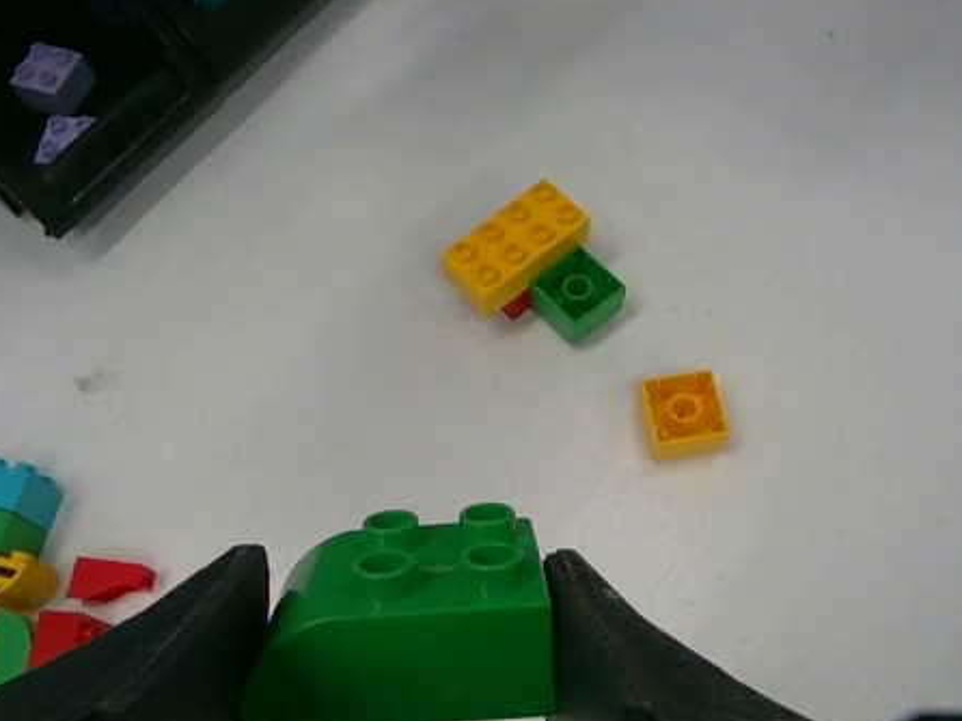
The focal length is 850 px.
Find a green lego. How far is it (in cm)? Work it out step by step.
Position in the image: (408, 622)
Edge pixels: (273, 625), (548, 608)
Apparent size = √((548 - 273)² + (625 - 608)²) = 276 px
Real size ≈ 4.0 cm
Depth = focal length · real size / apparent size = 850 · 4.0 / 276 = 12.3 cm
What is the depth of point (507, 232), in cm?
38.3
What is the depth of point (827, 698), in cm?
33.2
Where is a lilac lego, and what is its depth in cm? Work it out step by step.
Position in the image: (55, 76)
Edge pixels: (38, 108), (67, 50)
Apparent size = √((67 - 38)² + (108 - 50)²) = 65 px
Real size ≈ 3.7 cm
Depth = focal length · real size / apparent size = 850 · 3.7 / 65 = 48.4 cm
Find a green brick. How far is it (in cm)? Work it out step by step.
Position in the image: (576, 296)
Edge pixels: (550, 323), (605, 268)
Apparent size = √((605 - 550)² + (323 - 268)²) = 78 px
Real size ≈ 3.6 cm
Depth = focal length · real size / apparent size = 850 · 3.6 / 78 = 39.2 cm
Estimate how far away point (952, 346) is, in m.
0.379
